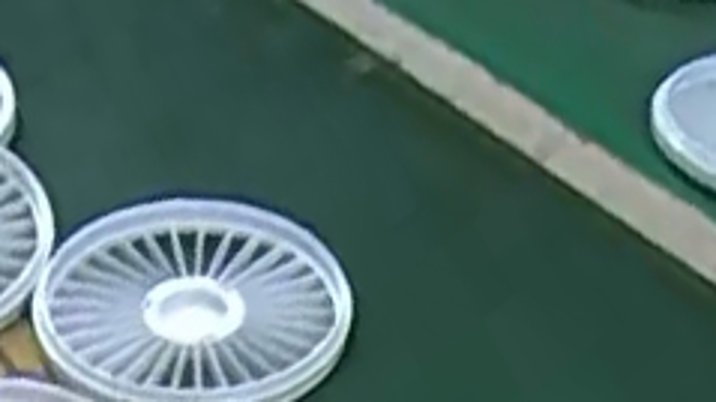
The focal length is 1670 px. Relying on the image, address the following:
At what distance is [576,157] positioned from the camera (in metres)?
0.58

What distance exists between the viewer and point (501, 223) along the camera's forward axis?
526mm

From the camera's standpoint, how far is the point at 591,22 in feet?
2.49

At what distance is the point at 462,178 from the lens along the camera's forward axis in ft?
1.77

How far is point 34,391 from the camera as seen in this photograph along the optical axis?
0.44 meters

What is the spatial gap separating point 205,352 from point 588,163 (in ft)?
0.56

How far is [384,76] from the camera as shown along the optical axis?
603 mm

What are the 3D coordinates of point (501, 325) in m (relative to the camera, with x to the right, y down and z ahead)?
(0.043, 0.037, 0.493)

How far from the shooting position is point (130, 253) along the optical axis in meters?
0.51

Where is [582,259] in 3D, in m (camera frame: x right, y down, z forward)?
(0.069, 0.018, 0.513)

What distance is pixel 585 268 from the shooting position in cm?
50.9

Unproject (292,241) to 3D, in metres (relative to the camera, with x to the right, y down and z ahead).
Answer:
(-0.020, 0.012, 0.502)

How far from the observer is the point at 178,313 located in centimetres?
48.2
